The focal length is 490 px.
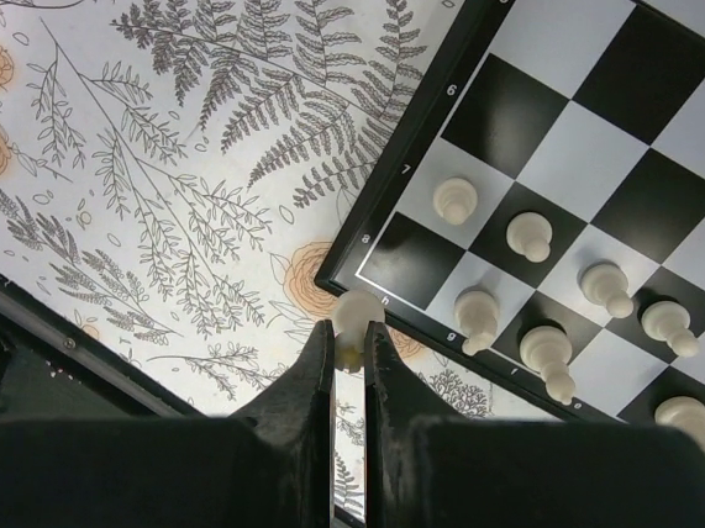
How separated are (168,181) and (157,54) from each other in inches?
2.06

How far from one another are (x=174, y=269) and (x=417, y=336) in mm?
121

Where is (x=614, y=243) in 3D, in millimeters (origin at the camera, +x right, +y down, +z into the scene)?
(96, -7, 176)

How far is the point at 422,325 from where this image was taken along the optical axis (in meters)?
0.203

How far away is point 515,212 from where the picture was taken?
7.04 inches

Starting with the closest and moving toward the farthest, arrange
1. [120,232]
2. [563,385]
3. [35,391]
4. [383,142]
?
[563,385]
[383,142]
[120,232]
[35,391]

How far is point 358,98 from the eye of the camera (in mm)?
189

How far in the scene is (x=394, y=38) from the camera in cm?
17.9

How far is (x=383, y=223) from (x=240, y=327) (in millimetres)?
97

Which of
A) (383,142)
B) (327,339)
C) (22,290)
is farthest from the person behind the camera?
(22,290)

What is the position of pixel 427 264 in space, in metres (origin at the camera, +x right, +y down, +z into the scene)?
(0.030, 0.000, 0.193)

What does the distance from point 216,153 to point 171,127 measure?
0.022 metres

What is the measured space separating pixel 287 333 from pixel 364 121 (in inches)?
4.23

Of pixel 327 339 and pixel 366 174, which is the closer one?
pixel 327 339

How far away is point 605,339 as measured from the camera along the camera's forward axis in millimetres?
191

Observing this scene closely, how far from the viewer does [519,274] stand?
0.187m

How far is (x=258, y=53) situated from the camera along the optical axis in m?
0.189

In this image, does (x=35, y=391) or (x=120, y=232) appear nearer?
(x=120, y=232)

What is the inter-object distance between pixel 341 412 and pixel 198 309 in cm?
9.0

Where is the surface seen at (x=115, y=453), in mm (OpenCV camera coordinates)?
(-16, 13, 32)

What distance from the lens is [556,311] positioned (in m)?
0.190

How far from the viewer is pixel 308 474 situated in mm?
74
